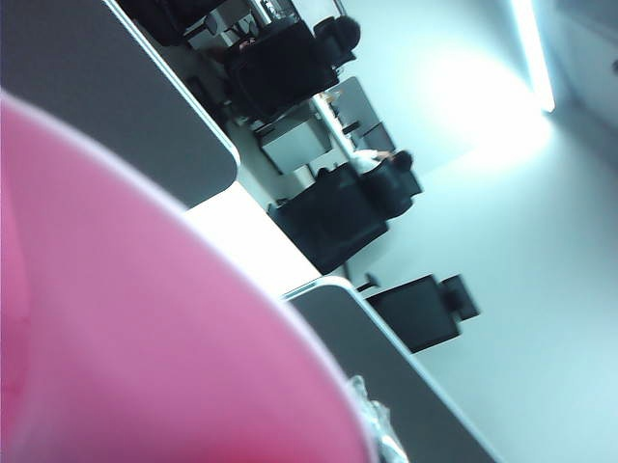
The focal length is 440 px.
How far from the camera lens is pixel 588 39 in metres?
3.78

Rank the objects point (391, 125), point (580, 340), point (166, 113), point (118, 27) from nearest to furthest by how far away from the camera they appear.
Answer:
point (118, 27), point (166, 113), point (580, 340), point (391, 125)

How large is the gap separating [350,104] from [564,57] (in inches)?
87.01

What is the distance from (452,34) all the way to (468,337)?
3263 millimetres

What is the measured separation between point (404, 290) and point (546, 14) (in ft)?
10.34

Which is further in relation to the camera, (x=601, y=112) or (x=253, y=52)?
(x=601, y=112)

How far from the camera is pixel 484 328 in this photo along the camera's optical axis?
3.51 m

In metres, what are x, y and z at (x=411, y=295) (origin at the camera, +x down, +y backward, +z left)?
(0.453, -3.033, -0.672)

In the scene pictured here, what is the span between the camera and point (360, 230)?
8.481ft

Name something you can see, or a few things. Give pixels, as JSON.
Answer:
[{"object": "can", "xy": [146, 338]}]

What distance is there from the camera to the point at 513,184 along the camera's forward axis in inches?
168.08

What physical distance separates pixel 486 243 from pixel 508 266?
0.32 m

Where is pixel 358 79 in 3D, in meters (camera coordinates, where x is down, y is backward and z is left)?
(-1.732, -5.056, -0.508)

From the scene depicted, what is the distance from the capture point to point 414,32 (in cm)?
483.5

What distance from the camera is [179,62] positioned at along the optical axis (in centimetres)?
356.9

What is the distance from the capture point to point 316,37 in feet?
10.63

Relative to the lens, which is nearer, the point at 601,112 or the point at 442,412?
the point at 442,412

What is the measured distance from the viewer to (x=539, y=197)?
4051 mm
